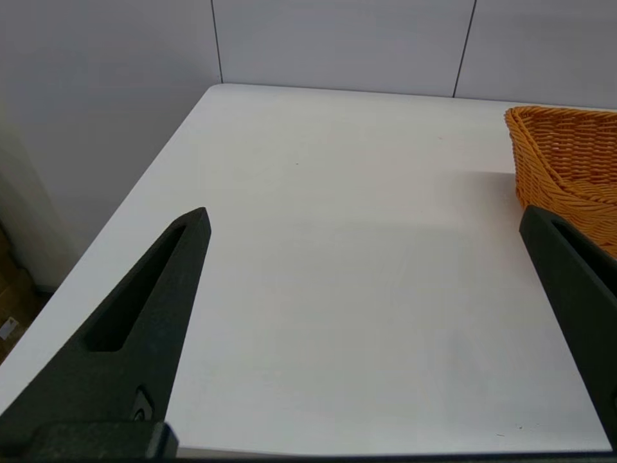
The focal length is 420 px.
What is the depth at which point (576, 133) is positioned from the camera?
18.32 inches

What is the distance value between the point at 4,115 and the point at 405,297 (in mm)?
848

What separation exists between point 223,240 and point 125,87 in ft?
1.556

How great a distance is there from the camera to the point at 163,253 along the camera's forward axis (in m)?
0.099

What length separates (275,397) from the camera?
11.39 inches

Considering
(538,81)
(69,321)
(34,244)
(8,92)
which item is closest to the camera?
(69,321)

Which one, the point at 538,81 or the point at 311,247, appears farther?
the point at 538,81

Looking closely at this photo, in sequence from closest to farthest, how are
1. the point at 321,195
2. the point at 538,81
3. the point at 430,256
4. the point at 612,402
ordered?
the point at 612,402 → the point at 430,256 → the point at 321,195 → the point at 538,81

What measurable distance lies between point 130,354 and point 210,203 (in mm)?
393

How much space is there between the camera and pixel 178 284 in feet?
0.314

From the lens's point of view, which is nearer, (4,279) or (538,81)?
(538,81)

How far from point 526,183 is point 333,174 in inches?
8.57

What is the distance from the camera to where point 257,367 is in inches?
12.09

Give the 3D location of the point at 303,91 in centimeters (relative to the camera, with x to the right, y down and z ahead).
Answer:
(-0.7, -23.3, 69.5)

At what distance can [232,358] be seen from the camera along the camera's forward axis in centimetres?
31.3

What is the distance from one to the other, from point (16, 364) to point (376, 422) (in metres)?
0.251

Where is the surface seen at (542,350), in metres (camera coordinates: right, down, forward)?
(0.189, 0.096, 0.318)

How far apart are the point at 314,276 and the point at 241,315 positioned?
7.4 cm

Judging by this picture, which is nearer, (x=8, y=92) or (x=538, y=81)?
(x=538, y=81)

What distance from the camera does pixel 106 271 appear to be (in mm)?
375

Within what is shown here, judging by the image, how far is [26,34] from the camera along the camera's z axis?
694 millimetres

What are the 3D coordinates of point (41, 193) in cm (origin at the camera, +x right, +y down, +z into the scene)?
(-58.2, -8.2, 95.1)

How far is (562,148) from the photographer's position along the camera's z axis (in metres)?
0.475
